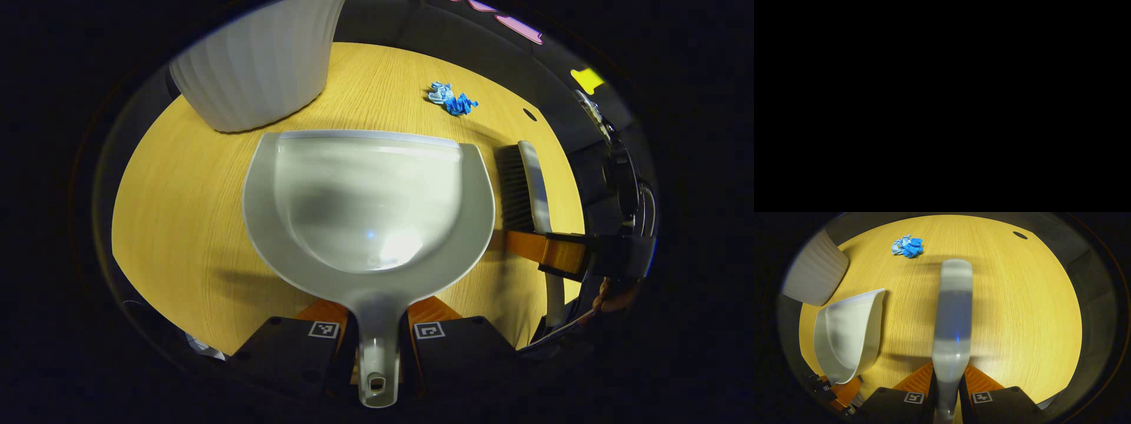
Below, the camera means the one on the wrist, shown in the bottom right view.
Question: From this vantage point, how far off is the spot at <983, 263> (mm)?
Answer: Close to 170 mm.

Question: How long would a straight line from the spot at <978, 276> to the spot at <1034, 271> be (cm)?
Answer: About 14.5 cm apart.

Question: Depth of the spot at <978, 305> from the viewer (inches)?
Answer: I'd say 6.0 in.

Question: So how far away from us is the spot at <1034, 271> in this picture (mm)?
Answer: Estimated at 159 mm.

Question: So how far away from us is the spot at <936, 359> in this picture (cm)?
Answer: Maybe 9.6 cm.

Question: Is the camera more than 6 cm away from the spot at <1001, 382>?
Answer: Yes

